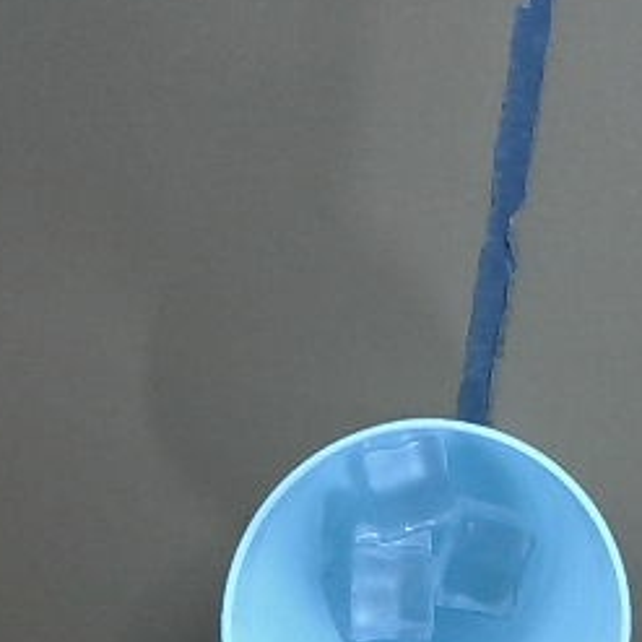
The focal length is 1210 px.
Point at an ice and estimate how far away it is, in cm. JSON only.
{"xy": [487, 549], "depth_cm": 30.3}
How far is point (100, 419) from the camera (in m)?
0.309
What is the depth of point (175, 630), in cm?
30.8
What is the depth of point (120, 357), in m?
0.309
